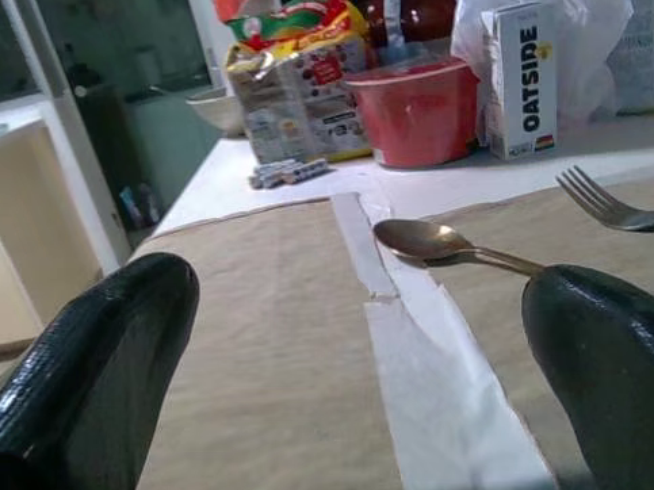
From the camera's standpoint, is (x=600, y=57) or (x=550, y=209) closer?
(x=550, y=209)

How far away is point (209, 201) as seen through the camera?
1.788ft

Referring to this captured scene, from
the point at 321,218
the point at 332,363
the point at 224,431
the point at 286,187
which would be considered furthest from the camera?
the point at 286,187

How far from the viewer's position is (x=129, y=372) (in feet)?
0.24

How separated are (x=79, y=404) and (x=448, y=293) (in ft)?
0.78

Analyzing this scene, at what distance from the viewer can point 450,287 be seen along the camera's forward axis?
11.25 inches

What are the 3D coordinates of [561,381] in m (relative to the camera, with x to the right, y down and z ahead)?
(0.040, 0.023, 0.094)

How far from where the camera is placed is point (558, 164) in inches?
16.57

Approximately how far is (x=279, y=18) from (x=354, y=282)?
1.411 ft

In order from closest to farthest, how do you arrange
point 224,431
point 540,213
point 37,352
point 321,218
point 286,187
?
point 37,352, point 224,431, point 540,213, point 321,218, point 286,187

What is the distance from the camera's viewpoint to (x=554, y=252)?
0.29 metres

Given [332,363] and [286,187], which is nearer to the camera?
[332,363]

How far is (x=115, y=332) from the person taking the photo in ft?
0.23

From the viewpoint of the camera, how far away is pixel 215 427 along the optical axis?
0.22m

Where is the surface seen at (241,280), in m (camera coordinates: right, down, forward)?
(-0.054, 0.023, 0.348)

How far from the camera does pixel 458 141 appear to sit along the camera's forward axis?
474 millimetres

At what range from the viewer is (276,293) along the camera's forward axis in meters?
0.32

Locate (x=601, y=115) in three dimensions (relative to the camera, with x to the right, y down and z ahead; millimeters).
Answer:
(249, -117, 489)

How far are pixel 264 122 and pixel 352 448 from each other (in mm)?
432

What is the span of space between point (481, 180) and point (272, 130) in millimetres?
241

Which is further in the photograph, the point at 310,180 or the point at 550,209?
the point at 310,180

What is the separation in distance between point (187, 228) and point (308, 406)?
0.940ft

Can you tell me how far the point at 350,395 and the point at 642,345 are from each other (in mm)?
162
